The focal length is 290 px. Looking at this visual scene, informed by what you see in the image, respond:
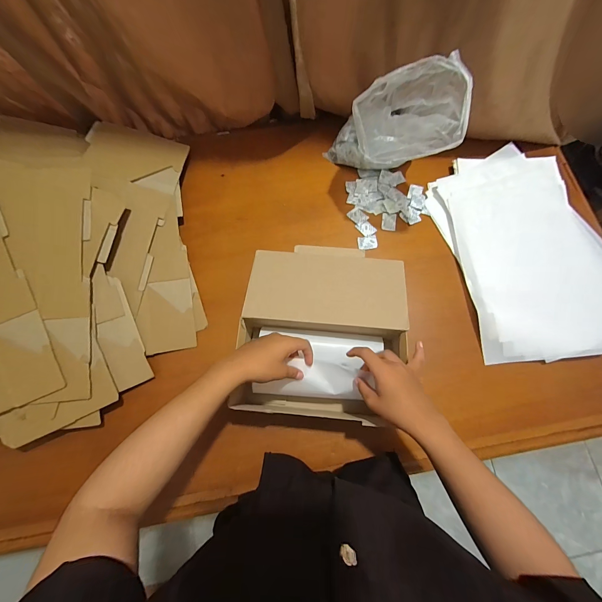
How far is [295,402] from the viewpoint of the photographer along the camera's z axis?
0.511m

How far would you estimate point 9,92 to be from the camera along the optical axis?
1.863 feet

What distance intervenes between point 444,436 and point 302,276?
31.5 cm

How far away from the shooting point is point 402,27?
1.520ft

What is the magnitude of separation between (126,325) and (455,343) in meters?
0.601

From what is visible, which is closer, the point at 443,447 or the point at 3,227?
the point at 443,447

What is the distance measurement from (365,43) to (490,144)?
0.333 m

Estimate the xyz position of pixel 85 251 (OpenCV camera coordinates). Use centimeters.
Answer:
(-36.9, -8.5, 50.0)

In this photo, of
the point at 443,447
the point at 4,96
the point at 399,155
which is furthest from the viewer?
the point at 4,96

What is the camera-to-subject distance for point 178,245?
0.578 metres

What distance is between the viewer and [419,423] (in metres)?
0.352

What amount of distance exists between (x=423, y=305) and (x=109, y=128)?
0.745 m

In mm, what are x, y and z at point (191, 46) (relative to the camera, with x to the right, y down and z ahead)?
(-177, -412, 470)

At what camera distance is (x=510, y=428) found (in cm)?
48.2

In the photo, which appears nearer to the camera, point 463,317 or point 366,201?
point 463,317

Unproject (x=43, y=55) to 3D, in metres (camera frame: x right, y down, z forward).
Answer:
(-0.432, -0.413, 0.493)

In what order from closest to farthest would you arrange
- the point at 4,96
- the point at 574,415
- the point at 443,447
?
1. the point at 443,447
2. the point at 574,415
3. the point at 4,96

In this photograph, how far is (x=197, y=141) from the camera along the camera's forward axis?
677 millimetres

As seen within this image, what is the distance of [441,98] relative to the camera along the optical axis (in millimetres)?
422

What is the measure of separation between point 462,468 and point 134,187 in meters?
0.693

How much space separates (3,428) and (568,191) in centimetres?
114.1

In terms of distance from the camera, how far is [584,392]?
0.497 m

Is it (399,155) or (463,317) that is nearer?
(399,155)
